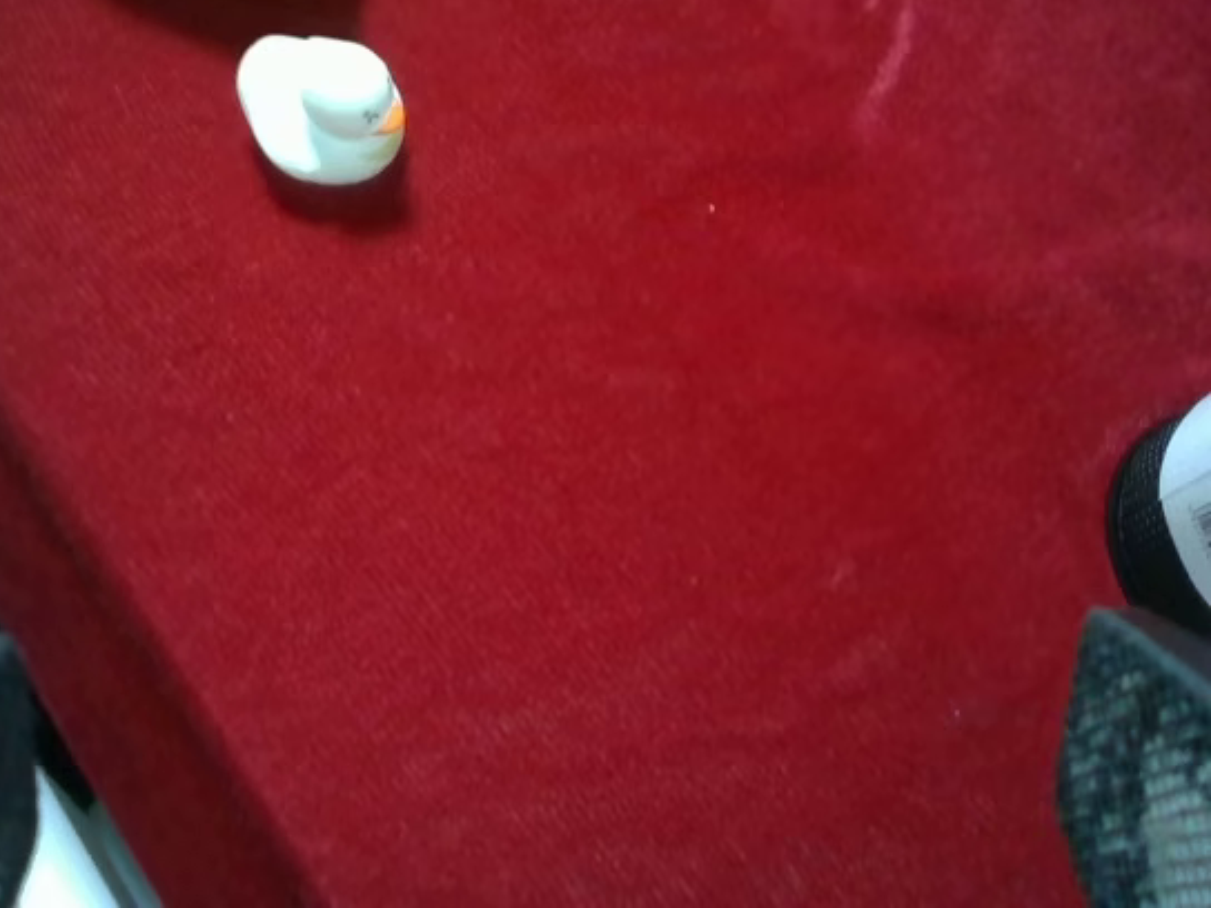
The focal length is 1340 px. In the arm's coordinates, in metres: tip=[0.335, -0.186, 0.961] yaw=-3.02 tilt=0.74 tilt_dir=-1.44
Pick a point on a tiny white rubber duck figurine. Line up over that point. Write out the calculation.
Tiny white rubber duck figurine: pixel (323, 105)
Spot straight below the gripper: (523, 823)
Error right in the image ≈ -0.054 m
Error up in the image ≈ 0.191 m
Image right, in the arm's axes = (cos(yaw), sin(yaw)) = (cos(-3.02), sin(-3.02)) = (-0.993, -0.121)
Image up, in the arm's axes = (-sin(yaw), cos(yaw)) = (0.121, -0.993)
Move = error right × image right + error up × image up = -0.054 × (-0.993, -0.121) + 0.191 × (0.121, -0.993) = (0.077, -0.183) m
New position = tip + move = (0.335, -0.186) + (0.077, -0.183) = (0.412, -0.369) m
Distance to move = √(0.077² + (-0.183)²) = 0.199 m
Lined up to begin with (within 0.02 m)? 0.199 ≥ 0.02, so no
